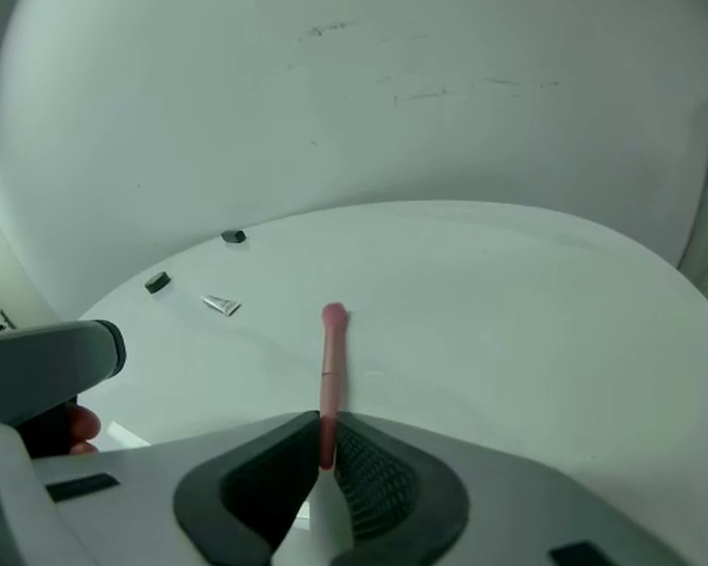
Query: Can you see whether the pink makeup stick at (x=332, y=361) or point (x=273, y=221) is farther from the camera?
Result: point (x=273, y=221)
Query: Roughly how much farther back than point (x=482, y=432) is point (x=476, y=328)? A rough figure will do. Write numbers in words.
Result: five centimetres
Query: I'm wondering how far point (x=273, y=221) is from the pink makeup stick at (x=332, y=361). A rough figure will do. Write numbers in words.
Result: forty-two centimetres
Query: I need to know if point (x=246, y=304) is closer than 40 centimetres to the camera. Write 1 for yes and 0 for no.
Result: 1
